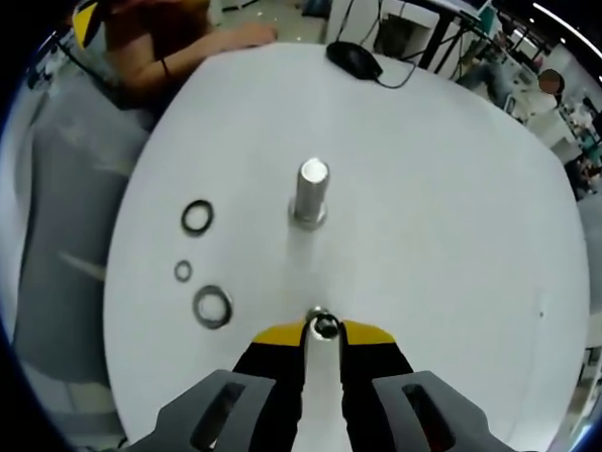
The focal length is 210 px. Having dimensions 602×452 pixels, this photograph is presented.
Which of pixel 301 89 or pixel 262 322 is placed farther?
pixel 301 89

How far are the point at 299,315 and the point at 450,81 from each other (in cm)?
53.7

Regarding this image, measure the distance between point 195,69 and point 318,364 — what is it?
48.7 centimetres

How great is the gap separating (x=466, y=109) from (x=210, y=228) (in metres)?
0.458

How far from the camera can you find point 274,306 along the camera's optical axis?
0.159 m

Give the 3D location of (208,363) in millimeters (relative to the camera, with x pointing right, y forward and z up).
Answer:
(-80, 140, -114)

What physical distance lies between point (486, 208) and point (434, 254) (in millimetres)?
120

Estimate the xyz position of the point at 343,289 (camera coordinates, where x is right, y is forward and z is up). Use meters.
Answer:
(0.034, 0.165, -0.051)

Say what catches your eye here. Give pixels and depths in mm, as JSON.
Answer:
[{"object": "loose small washer", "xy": [182, 271], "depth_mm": 165}, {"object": "large washer", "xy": [196, 215], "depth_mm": 182}]

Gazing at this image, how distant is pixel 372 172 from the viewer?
0.203 m

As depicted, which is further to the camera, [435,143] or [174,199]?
[435,143]

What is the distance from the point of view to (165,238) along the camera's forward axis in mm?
174

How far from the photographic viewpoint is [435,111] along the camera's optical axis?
0.826 ft

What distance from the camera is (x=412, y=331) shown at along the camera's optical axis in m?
0.152

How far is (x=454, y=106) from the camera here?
0.266 metres

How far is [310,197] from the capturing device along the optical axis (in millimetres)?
138

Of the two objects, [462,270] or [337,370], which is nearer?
[337,370]

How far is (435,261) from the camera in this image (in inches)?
6.85
